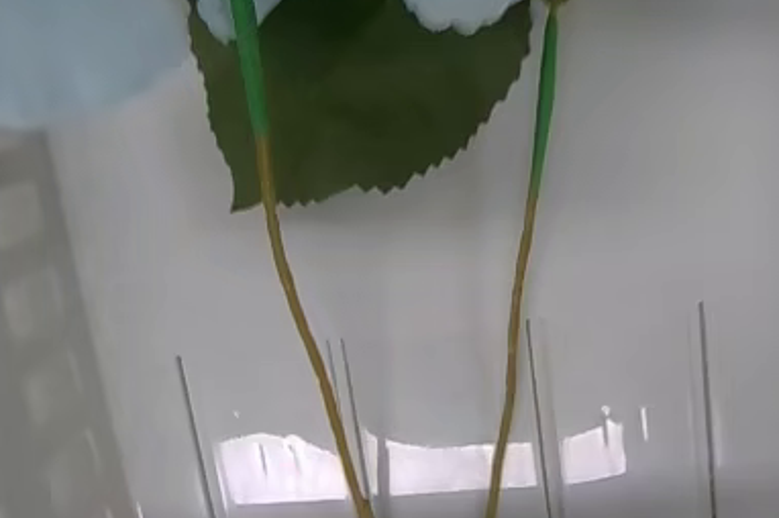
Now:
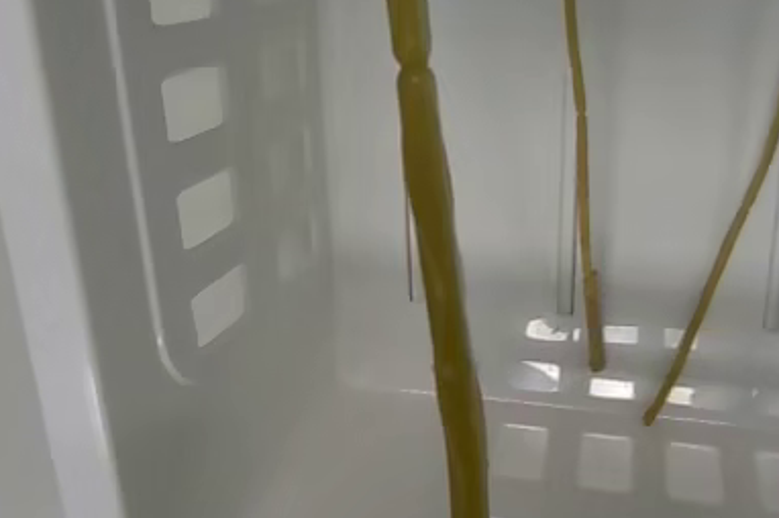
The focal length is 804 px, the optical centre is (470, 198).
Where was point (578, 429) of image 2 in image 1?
out of view
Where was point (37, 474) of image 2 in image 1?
out of view
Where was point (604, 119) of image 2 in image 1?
[370, 377]
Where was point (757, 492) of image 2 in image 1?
out of view
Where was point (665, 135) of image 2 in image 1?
[427, 383]
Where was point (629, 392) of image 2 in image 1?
out of view
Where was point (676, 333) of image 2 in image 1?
out of view
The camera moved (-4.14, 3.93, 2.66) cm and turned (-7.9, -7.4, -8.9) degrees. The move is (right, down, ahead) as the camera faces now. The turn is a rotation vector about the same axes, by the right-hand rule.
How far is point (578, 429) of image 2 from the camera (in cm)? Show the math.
Same point in image 1: out of view, so can't triangulate
Depth by eye ≈ 24.3 cm
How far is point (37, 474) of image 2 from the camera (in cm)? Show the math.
Same point in image 1: out of view, so can't triangulate
Depth by eye ≈ 32.7 cm
